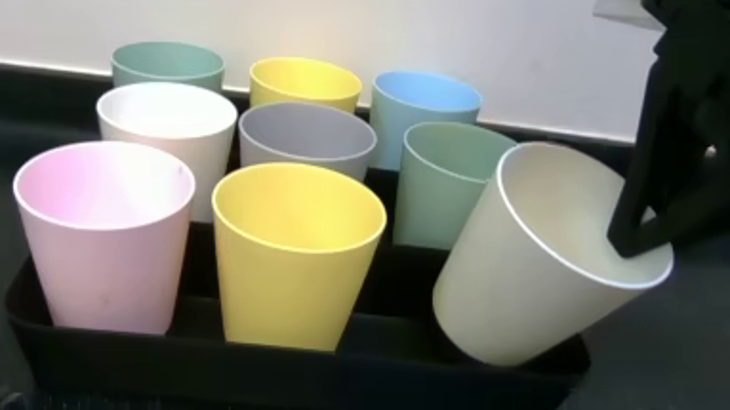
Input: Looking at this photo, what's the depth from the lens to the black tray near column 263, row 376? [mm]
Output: 265
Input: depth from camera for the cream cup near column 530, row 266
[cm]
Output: 24.5
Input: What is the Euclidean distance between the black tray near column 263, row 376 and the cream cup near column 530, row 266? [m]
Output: 0.121
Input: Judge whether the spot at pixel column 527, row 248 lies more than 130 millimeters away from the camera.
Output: Yes
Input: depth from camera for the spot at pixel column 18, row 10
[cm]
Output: 44.4
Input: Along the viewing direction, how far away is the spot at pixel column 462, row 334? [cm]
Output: 28.1
